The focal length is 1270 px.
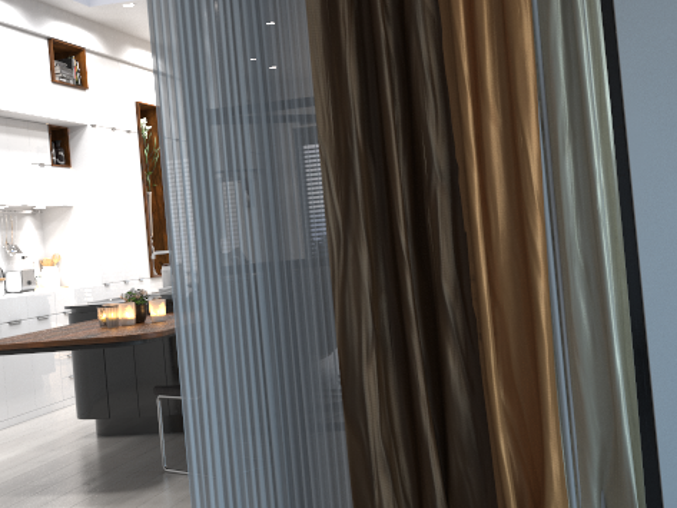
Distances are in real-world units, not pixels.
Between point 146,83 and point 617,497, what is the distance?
9908 millimetres

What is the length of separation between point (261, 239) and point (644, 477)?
4.39ft

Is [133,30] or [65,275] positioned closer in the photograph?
[65,275]

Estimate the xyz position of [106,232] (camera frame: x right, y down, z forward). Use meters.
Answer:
(-2.11, -0.19, 11.43)

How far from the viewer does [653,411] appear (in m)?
3.84

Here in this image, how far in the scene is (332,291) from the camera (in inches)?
142

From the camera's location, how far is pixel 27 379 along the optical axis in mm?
9654

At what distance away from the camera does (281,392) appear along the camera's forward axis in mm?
3826

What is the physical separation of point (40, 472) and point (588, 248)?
4452 millimetres

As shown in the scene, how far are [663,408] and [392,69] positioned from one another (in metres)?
1.22

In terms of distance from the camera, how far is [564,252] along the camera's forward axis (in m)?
3.59

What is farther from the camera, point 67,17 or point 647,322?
point 67,17

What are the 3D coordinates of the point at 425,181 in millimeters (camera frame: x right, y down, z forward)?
(247, -208, 3627)

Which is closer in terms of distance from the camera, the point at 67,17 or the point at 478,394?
the point at 478,394

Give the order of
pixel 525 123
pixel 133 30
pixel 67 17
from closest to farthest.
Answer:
1. pixel 525 123
2. pixel 67 17
3. pixel 133 30

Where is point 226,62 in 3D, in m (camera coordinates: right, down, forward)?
(-0.34, -0.58, 3.81)

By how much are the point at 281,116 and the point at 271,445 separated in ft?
3.25

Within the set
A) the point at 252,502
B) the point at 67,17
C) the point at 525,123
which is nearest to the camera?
the point at 525,123

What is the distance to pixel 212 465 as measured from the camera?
387cm

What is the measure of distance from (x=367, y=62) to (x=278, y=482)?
1.27m

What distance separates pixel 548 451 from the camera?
11.5ft

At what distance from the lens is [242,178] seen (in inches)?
150

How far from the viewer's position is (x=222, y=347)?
3862 millimetres
